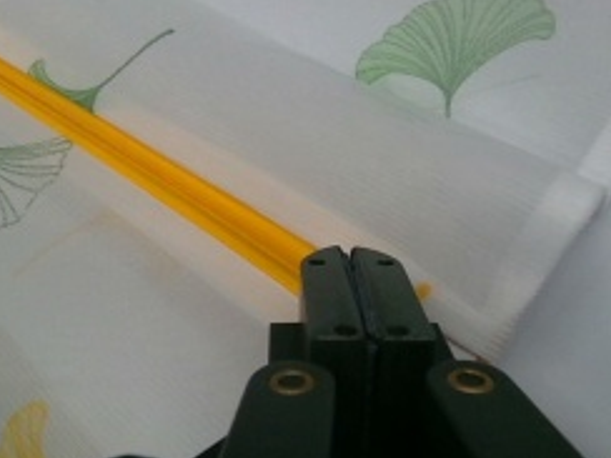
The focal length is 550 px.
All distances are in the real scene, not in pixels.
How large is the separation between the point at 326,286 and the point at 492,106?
94mm

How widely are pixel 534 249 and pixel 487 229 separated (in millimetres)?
11

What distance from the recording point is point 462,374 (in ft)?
0.235

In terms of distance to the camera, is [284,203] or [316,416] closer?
[316,416]

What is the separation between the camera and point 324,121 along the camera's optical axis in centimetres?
16.2

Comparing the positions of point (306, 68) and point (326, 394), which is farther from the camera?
point (306, 68)

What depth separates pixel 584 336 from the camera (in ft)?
0.418

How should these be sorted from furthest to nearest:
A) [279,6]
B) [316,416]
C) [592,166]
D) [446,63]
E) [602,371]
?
[279,6]
[446,63]
[592,166]
[602,371]
[316,416]

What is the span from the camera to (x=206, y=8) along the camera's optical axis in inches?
7.85

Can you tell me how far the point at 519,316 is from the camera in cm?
11.0

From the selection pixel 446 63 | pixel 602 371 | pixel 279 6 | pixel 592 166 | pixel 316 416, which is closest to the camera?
pixel 316 416

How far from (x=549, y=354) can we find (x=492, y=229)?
0.032 metres

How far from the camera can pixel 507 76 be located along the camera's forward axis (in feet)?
0.527

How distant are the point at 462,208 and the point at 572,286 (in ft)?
0.104

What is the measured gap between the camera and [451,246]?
0.123 m

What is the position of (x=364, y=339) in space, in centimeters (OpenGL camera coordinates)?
(0.8, -1.6, -7.7)

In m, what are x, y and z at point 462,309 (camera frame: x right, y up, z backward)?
(0.033, -0.017, -0.114)

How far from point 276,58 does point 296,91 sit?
18mm

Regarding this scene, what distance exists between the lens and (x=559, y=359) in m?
0.125

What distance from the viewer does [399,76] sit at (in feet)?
0.556

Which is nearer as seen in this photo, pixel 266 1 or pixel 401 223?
pixel 401 223

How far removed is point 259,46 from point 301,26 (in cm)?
1.7

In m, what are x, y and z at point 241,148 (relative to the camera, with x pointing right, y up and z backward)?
(-0.019, 0.024, -0.164)
